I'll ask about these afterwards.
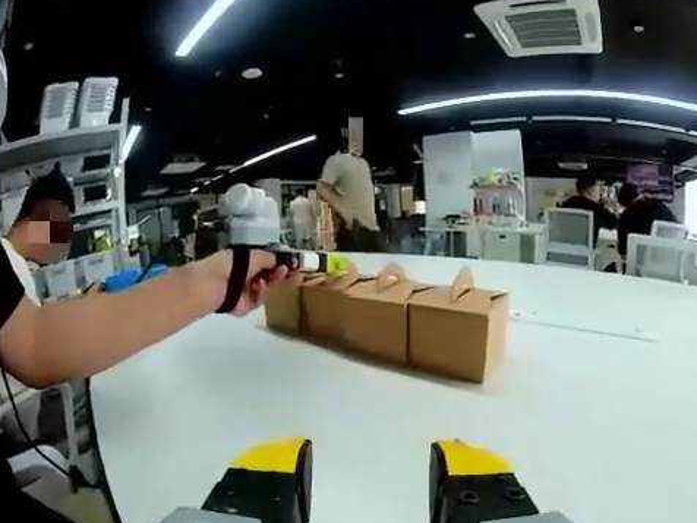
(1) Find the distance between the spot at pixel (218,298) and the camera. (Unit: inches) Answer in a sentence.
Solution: The depth of the spot at pixel (218,298) is 12.4 inches.
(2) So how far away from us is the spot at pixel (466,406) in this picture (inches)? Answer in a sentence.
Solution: The distance between the lens and the spot at pixel (466,406) is 10.3 inches.
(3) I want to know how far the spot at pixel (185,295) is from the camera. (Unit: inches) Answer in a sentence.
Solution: The z-distance from the camera to the spot at pixel (185,295) is 11.4 inches.
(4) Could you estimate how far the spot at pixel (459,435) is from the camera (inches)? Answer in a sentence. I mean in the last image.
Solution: The depth of the spot at pixel (459,435) is 8.8 inches.
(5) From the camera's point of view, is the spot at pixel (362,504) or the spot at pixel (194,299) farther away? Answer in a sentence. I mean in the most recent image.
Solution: For the spot at pixel (194,299) versus the spot at pixel (362,504), the deeper object is the spot at pixel (194,299).
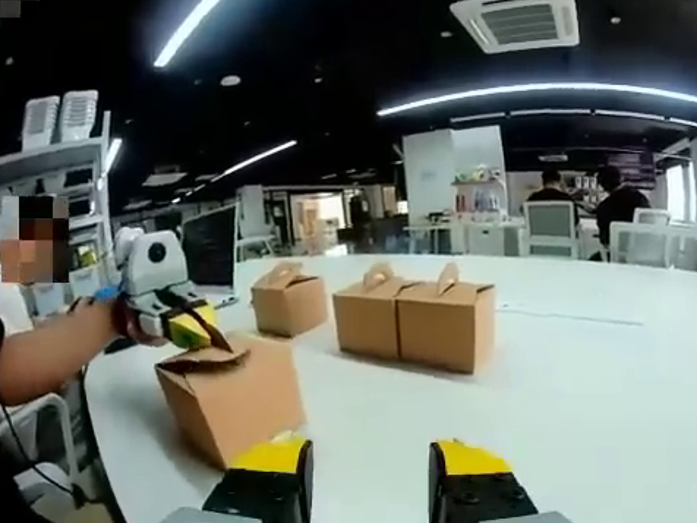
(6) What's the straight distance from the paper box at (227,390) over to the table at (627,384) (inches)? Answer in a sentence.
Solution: Going straight from the paper box at (227,390) to the table at (627,384) covers 15.6 inches.
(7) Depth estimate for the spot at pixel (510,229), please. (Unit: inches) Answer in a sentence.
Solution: Relative to the camera, the spot at pixel (510,229) sits at a depth of 121.0 inches.
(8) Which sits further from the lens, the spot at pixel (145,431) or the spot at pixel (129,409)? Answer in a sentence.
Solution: Of the pair the spot at pixel (129,409) and the spot at pixel (145,431), the one farther out is the spot at pixel (129,409).
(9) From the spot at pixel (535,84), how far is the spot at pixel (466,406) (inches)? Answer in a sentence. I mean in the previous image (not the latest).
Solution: The spot at pixel (466,406) lies at a distance from the spot at pixel (535,84) of about 157.9 inches.
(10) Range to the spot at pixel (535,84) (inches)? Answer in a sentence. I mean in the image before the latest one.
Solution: The photo places the spot at pixel (535,84) at a depth of 108.8 inches.
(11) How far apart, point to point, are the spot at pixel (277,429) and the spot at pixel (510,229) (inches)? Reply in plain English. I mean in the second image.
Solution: Straight-line distance, the spot at pixel (277,429) to the spot at pixel (510,229): 135.0 inches.
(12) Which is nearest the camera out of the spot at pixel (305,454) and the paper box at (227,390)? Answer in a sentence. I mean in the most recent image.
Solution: Between the spot at pixel (305,454) and the paper box at (227,390), the one more in the foreground is the spot at pixel (305,454).
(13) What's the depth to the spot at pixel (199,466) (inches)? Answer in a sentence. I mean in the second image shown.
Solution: Looking through the camera, the spot at pixel (199,466) is about 8.0 inches away.
